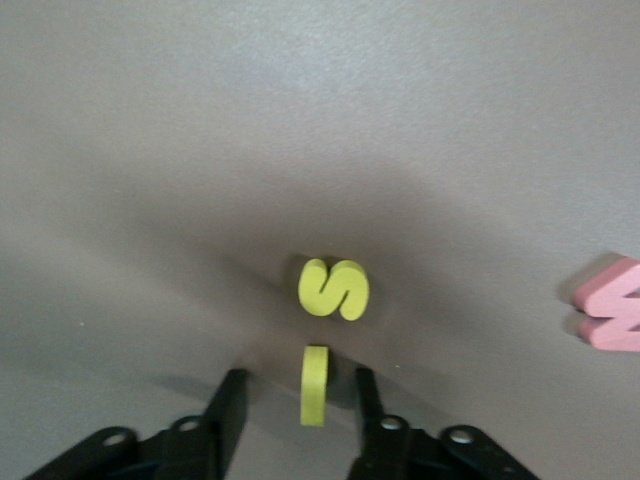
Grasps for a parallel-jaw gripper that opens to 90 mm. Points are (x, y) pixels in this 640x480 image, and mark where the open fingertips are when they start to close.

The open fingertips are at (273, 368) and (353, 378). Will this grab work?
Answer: Yes

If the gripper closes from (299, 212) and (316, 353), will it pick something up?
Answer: No

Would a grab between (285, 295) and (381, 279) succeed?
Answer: Yes

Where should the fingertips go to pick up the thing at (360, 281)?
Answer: [[271, 284], [395, 289]]

